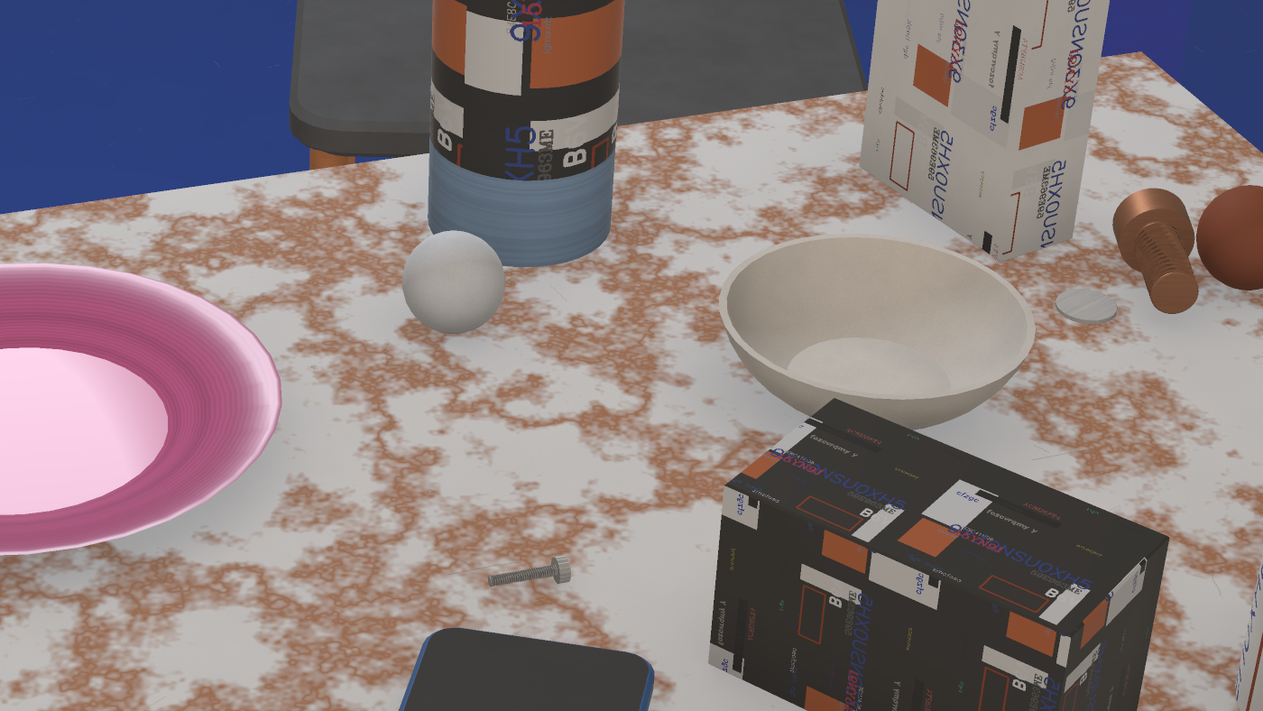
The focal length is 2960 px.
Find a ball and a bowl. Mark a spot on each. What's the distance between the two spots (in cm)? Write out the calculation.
Ball: pixel (453, 281), depth: about 112.5 cm
Bowl: pixel (876, 326), depth: about 116.0 cm
Difference across the image: about 16.5 cm
Depth difference = 116.0 - 112.5 = 3.5 cm
Straight-line distance = sqrt(difference across the image^2 + depth difference^2) = sqrt(16.5^2 + 3.5^2) = 16.9 cm
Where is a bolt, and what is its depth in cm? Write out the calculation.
Position in the image: (554, 569)
Edge pixels: (488, 581), (570, 567)
Size in pixels = sqrt((570 - 488)^2 + (581 - 567)^2) = 83 px
True size: about 2.8 cm
Distance = focal length * true size / size in pixels = 2960 * 2.8 / 83 = 99.9 cm
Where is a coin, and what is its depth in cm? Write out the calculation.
Position in the image: (1086, 306)
Edge pixels: (1055, 306), (1116, 306)
Size in pixels = 1116 - 1055 = 61 px
True size: about 2.5 cm
Distance = focal length * true size / size in pixels = 2960 * 2.5 / 61 = 121.3 cm
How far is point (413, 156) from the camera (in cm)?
127.0
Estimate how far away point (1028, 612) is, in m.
0.90
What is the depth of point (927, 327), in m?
1.16
